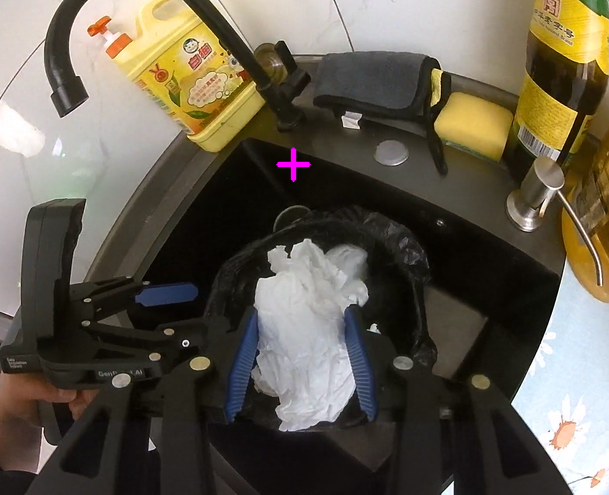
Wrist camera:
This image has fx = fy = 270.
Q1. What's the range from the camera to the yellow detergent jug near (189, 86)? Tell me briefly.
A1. 25.7cm, roughly.

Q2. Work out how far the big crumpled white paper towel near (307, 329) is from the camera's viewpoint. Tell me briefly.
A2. Roughly 12.7cm from the viewpoint.

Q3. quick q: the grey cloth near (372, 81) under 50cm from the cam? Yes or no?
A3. Yes.

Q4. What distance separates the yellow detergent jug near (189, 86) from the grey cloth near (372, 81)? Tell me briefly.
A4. That's roughly 21.0cm.

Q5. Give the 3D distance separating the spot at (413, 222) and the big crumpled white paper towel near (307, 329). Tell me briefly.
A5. The distance is about 17.8cm.

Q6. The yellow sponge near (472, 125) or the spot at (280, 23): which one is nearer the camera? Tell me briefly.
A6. Should be the yellow sponge near (472, 125).

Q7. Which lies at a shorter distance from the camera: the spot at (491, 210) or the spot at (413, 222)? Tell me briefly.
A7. The spot at (491, 210) is closer.

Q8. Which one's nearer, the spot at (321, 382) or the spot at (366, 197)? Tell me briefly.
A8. The spot at (321, 382).

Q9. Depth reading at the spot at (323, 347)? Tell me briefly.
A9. It's about 12.7cm away.

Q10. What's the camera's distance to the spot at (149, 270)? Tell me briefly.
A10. That's 31.7cm.

